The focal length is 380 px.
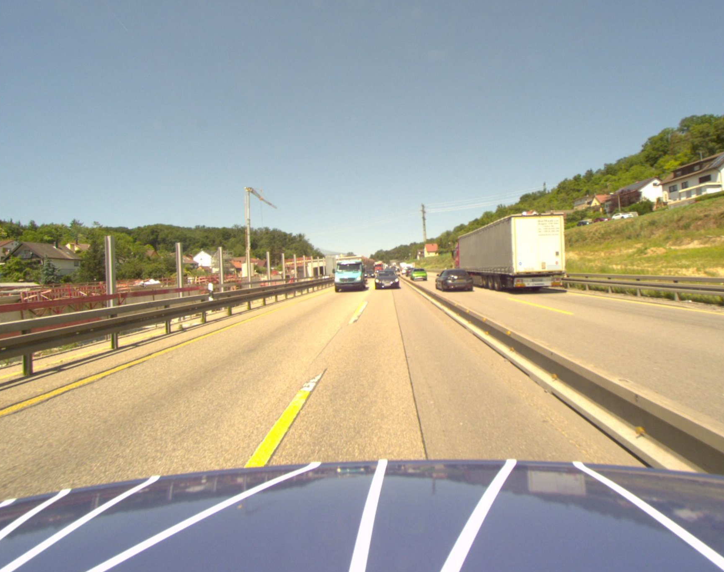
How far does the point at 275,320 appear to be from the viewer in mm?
13154

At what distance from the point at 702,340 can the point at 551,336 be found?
2787mm

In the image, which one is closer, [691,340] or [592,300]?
[691,340]

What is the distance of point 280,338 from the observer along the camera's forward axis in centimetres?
956

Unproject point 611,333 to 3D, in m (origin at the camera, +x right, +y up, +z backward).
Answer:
(5.67, -1.07, -8.29)

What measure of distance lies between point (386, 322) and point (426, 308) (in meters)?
3.67

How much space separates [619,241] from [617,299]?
55208mm

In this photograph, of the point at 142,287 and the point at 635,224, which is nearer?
the point at 142,287

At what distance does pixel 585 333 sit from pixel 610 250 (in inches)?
2199

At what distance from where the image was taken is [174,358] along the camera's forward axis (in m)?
8.04

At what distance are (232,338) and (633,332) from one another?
961 cm

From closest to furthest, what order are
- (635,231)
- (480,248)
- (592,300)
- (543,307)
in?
(543,307) < (592,300) < (480,248) < (635,231)

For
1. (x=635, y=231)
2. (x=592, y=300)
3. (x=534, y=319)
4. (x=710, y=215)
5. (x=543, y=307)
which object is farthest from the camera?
(x=635, y=231)

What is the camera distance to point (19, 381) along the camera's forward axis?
22.4 ft

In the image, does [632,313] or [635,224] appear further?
[635,224]

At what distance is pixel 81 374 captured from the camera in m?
7.08

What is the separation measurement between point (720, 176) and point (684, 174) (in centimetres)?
760

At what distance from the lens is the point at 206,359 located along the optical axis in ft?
25.2

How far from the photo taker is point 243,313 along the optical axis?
15845 mm

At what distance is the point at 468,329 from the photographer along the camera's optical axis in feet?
29.2

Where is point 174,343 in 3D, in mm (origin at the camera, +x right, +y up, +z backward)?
(-4509, -1389, -9613)

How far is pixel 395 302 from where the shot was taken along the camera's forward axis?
1791 cm

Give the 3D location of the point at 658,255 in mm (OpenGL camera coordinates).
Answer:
(26269, 2697, -31857)
